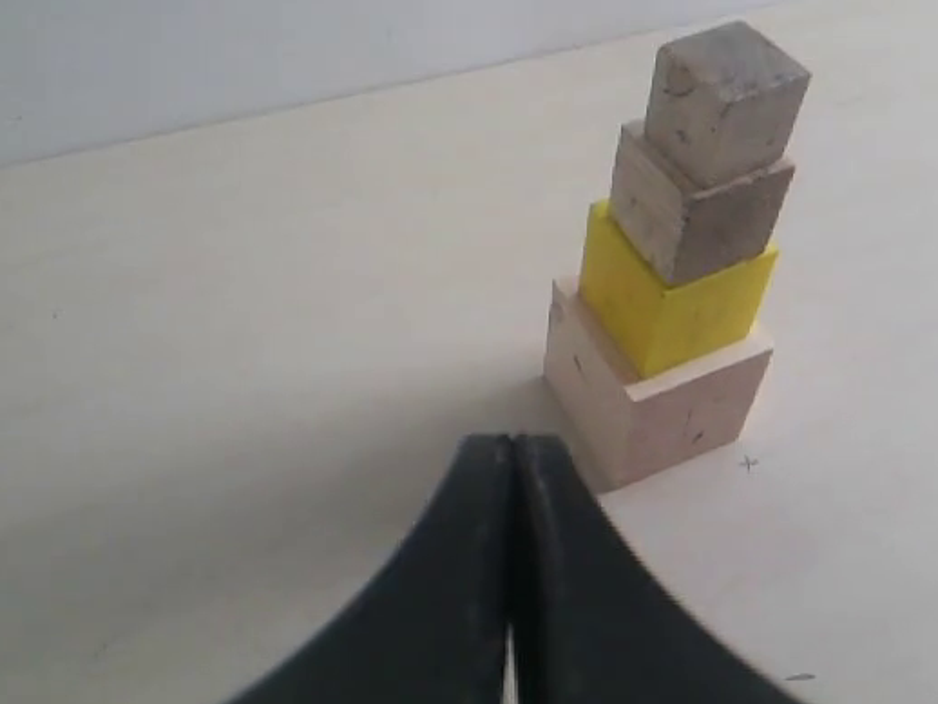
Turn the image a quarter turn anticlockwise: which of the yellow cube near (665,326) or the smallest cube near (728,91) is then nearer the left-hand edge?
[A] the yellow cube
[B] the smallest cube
B

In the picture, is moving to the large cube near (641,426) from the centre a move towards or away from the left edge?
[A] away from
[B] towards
A

